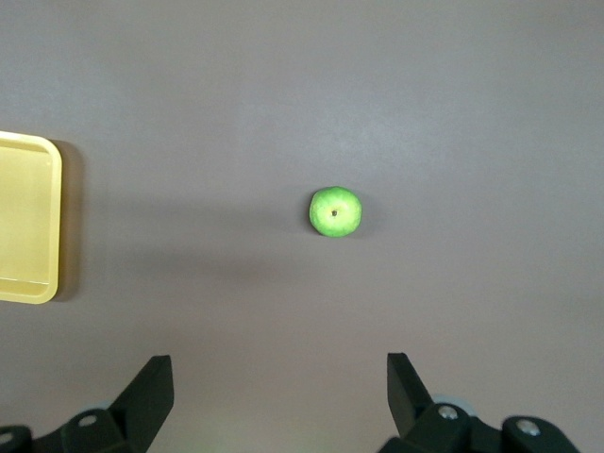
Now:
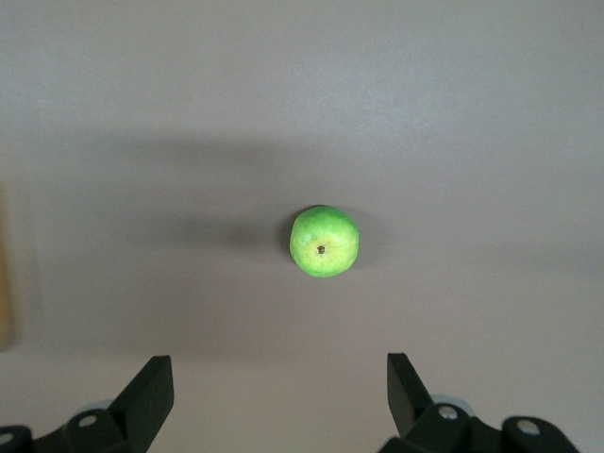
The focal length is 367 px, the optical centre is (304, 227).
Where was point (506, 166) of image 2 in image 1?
[469, 163]
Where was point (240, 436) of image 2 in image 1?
[256, 385]
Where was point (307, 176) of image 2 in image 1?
[323, 164]
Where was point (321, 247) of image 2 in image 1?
[334, 211]
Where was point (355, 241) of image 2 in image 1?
[359, 209]
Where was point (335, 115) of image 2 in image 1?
[346, 120]
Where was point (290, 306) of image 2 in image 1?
[305, 268]
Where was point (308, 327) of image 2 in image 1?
[318, 287]
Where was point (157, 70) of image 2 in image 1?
[219, 82]
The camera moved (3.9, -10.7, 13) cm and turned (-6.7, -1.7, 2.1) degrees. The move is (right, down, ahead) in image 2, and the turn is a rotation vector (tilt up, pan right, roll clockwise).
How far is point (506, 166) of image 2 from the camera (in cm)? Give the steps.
In image 1: (469, 163)
Lens distortion: small
Corrected for the turn = (469, 163) rotated by (6.7, 1.7, -2.1) degrees = (484, 110)
Parallax in y = 110 - 166 = -56 px
Pixels from centre = 110 - 227 = -117 px
Depth = (focal length * move down - pixels from centre * move ahead) / parallax = (367 * (-10.7) - (-117) * 13) / (-56) = (-3926.9 - (-1521)) / (-56) = -2405.9 / (-56) = 43.0 cm
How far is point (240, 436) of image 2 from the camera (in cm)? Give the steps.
In image 1: (256, 385)
Lens distortion: small
Corrected for the turn = (256, 385) rotated by (6.7, 1.7, -2.1) degrees = (274, 337)
Parallax in y = 337 - 436 = -99 px
Pixels from centre = 337 - 227 = 110 px
Depth = (focal length * move down - pixels from centre * move ahead) / parallax = (367 * (-10.7) - 110 * 13) / (-99) = (-3926.9 - 1430) / (-99) = -5356.9 / (-99) = 54.1 cm
